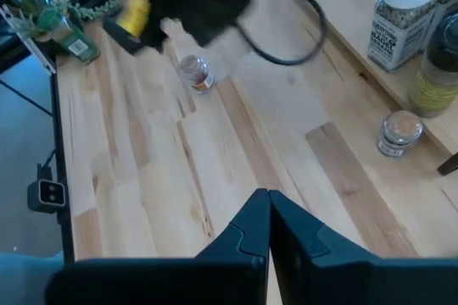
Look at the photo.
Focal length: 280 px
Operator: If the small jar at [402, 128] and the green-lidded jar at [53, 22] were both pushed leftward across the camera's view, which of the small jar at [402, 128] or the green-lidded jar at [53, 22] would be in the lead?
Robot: the green-lidded jar
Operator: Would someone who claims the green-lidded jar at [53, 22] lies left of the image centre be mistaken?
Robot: no
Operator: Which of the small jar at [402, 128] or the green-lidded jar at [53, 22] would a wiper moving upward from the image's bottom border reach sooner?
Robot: the small jar
